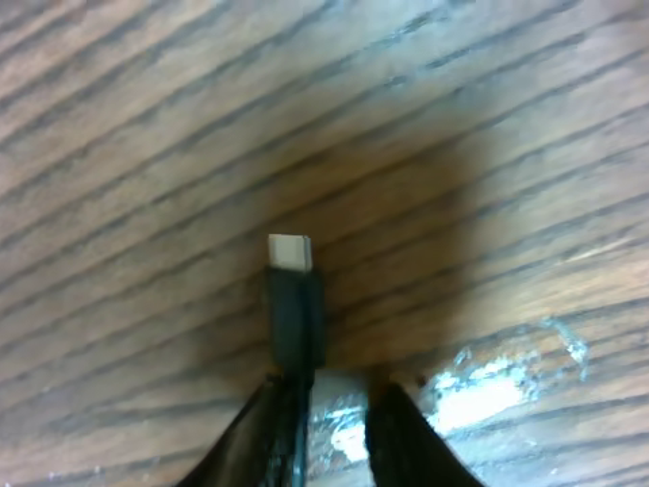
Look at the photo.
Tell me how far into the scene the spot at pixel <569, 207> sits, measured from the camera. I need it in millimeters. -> 84 mm.
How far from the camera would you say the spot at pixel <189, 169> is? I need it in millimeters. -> 88 mm.
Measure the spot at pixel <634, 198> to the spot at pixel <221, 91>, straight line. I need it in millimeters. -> 83 mm.
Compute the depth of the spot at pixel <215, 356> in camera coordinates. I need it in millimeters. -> 97 mm.
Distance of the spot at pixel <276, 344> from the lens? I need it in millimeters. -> 94 mm.
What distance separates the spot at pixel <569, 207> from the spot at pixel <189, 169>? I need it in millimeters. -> 76 mm.
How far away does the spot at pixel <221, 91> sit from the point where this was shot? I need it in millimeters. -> 84 mm.
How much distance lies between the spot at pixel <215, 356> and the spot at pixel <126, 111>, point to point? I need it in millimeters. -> 54 mm.
